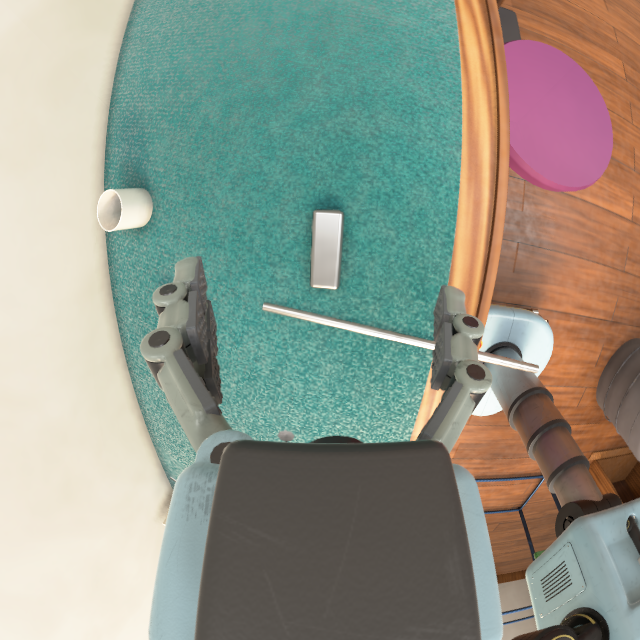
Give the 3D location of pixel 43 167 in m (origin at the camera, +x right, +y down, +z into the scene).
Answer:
(-0.516, -0.284, 0.313)

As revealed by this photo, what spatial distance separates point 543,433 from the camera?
558 millimetres

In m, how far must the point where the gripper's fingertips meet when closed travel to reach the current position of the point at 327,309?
0.35

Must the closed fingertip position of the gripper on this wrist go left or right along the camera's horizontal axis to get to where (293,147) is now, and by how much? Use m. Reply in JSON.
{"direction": "left", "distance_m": 0.044}

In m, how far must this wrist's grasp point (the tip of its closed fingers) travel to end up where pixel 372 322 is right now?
0.36

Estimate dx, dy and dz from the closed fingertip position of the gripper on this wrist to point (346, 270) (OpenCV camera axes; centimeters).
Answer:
(4.1, -6.8, 32.4)

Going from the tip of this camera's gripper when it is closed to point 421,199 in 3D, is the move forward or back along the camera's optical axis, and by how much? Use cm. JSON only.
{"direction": "forward", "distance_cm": 26.1}

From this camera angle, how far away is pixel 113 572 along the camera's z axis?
467mm

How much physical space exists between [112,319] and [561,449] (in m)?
1.13

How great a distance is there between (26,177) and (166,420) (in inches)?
26.72

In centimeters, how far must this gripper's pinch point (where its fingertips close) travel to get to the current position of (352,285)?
33.8

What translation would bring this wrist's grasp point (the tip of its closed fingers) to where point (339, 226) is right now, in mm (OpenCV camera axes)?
(28, -131, 287)

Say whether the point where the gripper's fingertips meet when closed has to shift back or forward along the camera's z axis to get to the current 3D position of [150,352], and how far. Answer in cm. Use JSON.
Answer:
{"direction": "back", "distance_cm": 6.6}

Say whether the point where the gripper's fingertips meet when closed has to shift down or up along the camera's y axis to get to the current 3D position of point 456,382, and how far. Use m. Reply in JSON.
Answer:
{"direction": "down", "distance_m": 0.034}

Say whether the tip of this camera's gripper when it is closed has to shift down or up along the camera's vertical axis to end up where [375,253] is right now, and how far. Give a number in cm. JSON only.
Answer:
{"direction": "up", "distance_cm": 9.3}

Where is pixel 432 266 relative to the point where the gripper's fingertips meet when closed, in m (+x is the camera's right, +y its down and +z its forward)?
(0.179, -0.074, 0.295)

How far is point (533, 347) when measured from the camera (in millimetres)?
926

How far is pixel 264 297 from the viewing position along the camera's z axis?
511 mm

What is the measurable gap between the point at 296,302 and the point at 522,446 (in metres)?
1.77

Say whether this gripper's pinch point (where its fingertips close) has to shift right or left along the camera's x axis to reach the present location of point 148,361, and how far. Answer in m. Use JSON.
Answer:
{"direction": "left", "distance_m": 0.056}
